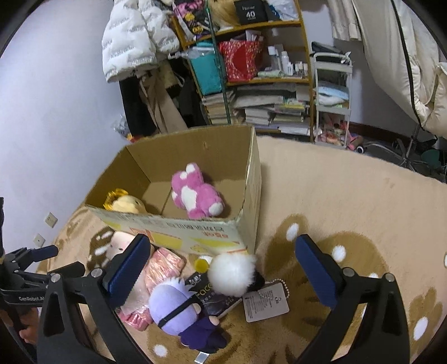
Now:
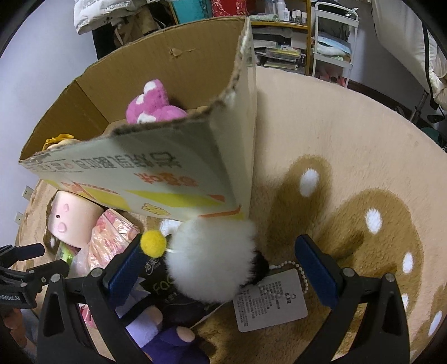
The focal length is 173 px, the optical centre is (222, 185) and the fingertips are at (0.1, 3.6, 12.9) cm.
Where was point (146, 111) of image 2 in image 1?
[189, 186]
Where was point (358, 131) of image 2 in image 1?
[336, 189]
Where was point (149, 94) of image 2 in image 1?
[191, 175]
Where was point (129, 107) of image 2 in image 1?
[174, 178]
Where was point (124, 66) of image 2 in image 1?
[167, 146]
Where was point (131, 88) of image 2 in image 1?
[171, 161]
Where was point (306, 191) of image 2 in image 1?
[289, 238]
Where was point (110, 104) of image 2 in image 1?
[153, 169]
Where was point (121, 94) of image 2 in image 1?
[163, 164]
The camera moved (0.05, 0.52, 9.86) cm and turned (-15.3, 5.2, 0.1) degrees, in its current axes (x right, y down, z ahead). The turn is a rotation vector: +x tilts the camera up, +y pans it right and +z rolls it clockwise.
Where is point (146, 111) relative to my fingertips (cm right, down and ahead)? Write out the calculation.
Match in image 1: (189, 186)
Lens distortion: too large to triangulate
Depth ≈ 14.8 cm
Right of the camera ≈ -7.5 cm
Down from the camera ≈ -7.3 cm
Offset = (right, down, depth) - fingertips = (-7.5, -7.3, 14.8) - (0.1, 3.6, 12.9) = (-7.6, -10.9, 1.9) cm
Between the fingers? no
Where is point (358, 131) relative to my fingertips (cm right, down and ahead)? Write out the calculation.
Match in image 1: (336, 189)
Lens distortion: too large to triangulate
Depth ≈ 15.5 cm
Right of the camera ≈ 16.7 cm
Down from the camera ≈ -6.7 cm
Offset = (right, down, depth) - fingertips = (16.7, -6.7, 15.5) - (0.1, 3.6, 12.9) = (16.6, -10.3, 2.6) cm
Between the fingers? no
